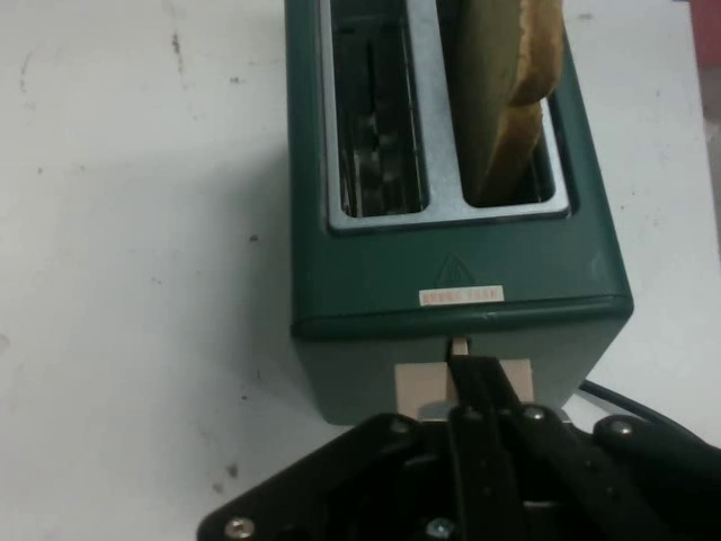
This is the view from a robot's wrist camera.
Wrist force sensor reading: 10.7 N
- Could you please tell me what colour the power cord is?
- The power cord is black.
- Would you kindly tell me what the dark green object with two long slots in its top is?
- It is a toaster.
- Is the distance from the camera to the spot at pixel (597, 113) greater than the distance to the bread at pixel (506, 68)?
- yes
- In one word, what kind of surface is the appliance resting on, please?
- Table
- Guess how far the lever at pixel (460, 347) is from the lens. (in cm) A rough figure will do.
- about 25 centimeters
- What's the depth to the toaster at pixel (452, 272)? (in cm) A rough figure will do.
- about 25 centimeters
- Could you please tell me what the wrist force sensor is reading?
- The wrist force sensor is reading 10.7 N.
